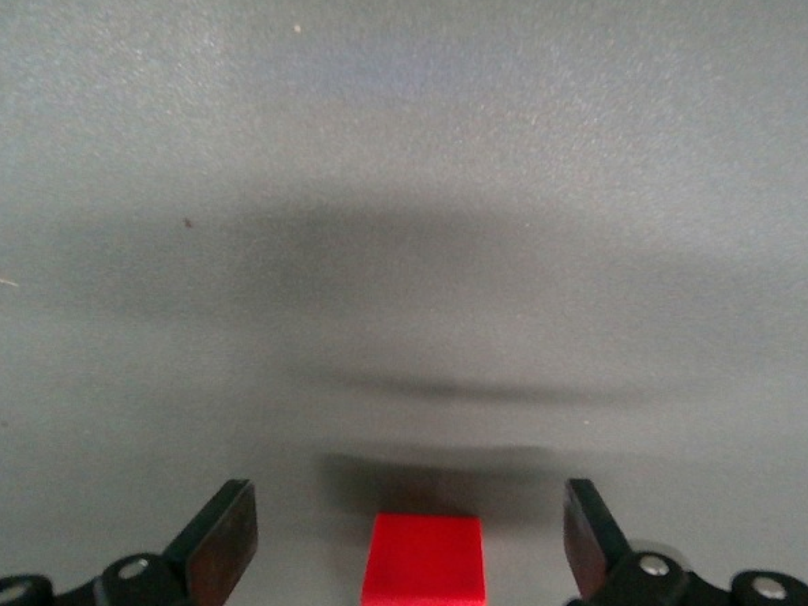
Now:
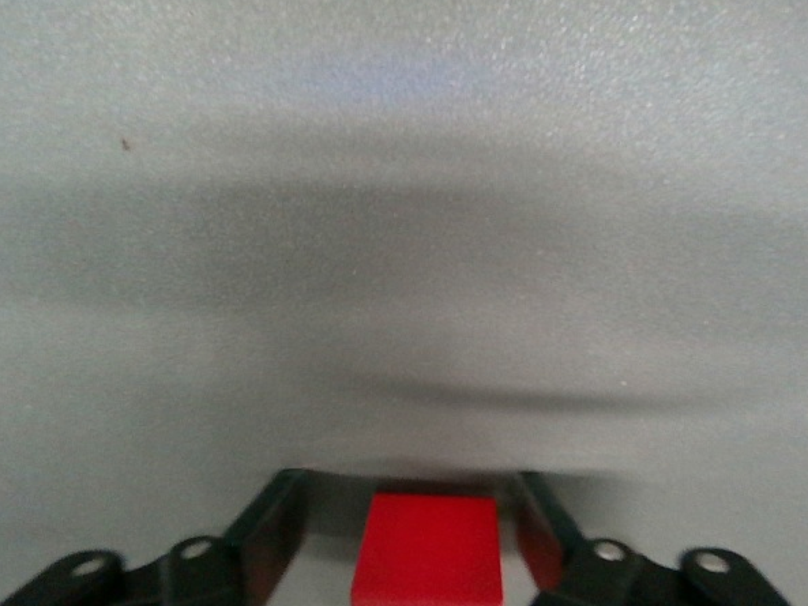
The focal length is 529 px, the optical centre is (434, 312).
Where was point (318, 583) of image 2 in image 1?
[326, 590]
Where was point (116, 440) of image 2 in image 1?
[162, 463]
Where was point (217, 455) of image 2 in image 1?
[247, 477]
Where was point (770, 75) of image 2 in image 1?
[695, 188]
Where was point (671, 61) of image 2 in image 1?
[619, 176]
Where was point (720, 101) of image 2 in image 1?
[657, 206]
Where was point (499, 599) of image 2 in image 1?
[483, 597]
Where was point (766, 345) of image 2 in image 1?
[699, 394]
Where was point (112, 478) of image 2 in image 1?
[156, 496]
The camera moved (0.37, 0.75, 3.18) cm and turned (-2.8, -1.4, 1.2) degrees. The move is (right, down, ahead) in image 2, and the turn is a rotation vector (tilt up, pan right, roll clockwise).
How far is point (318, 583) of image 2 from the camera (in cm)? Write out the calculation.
Match in image 1: (326, 590)
Lens distortion: small
Without the rotation = (326, 590) rotated by (2.8, 1.4, -1.2) degrees = (347, 559)
Parallax in x = 347 - 318 = 29 px
Pixels from centre = 347 - 434 = -87 px
Depth = (focal length * move right - pixels from centre * move ahead) / parallax = (529 * 0.37 - (-87) * 3.18) / 29 = (195.73 - (-276.66)) / 29 = 472.39 / 29 = 16.3 cm
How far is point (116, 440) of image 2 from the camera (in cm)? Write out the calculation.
Match in image 1: (162, 463)
Lens distortion: small
Without the rotation = (162, 463) rotated by (2.8, 1.4, -1.2) degrees = (184, 439)
Parallax in x = 184 - 116 = 68 px
Pixels from centre = 184 - 434 = -250 px
Depth = (focal length * move right - pixels from centre * move ahead) / parallax = (529 * 0.37 - (-250) * 3.18) / 68 = (195.73 - (-795)) / 68 = 990.73 / 68 = 14.6 cm
